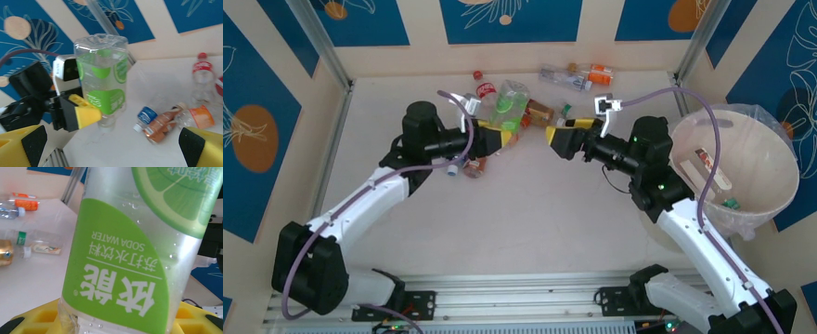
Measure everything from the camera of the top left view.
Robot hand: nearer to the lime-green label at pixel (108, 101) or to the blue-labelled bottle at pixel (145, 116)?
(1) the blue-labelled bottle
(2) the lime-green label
2
